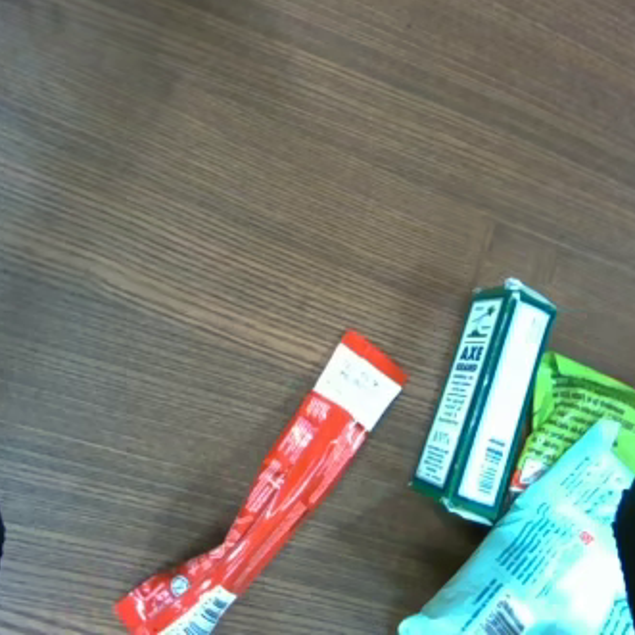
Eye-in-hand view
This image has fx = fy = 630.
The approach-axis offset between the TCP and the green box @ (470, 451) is 12.5 centimeters.
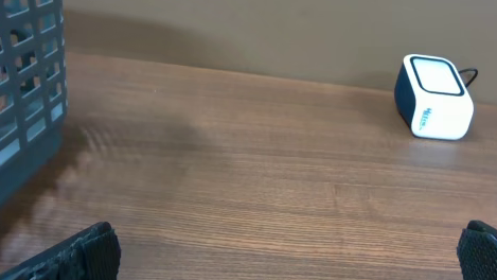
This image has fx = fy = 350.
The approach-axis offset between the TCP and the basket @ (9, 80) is 18.0 centimeters.
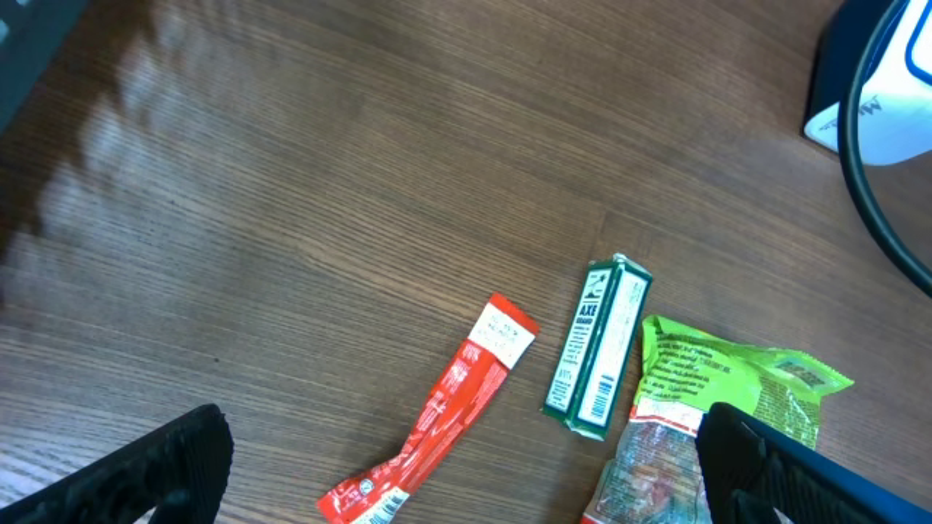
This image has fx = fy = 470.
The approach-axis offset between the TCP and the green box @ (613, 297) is 15.3 centimeters.
